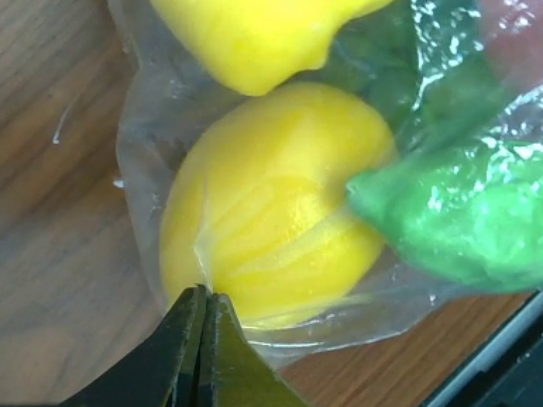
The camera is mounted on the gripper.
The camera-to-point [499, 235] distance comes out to 142 mm.
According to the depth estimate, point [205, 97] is 175 mm from the camera.
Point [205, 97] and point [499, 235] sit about 95 mm from each other.
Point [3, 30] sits 162 mm from the camera.
